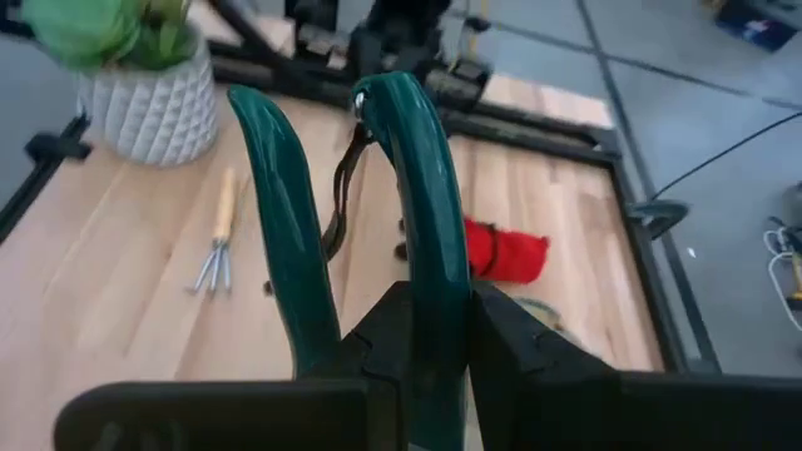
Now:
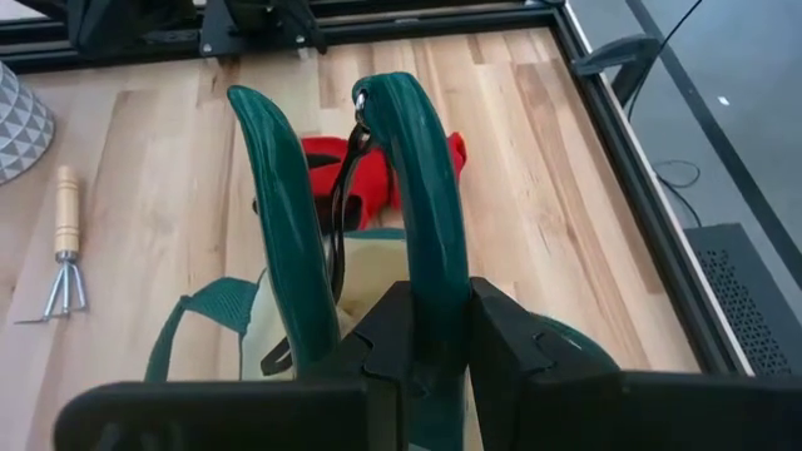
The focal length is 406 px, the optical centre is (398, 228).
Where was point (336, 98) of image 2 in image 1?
hidden
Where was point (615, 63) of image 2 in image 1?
[655, 214]
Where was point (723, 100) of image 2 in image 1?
[691, 252]
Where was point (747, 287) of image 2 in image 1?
hidden
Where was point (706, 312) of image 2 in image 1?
hidden
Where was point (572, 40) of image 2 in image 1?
[624, 187]
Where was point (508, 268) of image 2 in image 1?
hidden
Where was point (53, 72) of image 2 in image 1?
[220, 83]
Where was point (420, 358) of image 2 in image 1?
on the gripper
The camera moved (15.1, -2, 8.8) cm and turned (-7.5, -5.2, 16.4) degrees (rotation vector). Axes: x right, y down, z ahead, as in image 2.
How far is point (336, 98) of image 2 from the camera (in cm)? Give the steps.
Same point in image 1: hidden, so can't triangulate
Depth ≈ 45.6 cm
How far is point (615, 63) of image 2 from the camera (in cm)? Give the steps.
Same point in image 1: (655, 214)
Lens distortion: small
Without the rotation = (655, 214) rotated by (7.5, 5.2, -16.4) degrees = (693, 73)
Shift in x = 693 - 615 = 78 px
Pixels from centre = 693 - 398 = 295 px
Depth = (focal length × move right - pixels from centre × move ahead) / shift = (406 × 15.1 - 295 × 8.8) / 78 = (6130.6 - 2596) / 78 = 3534.6 / 78 = 45.3 cm
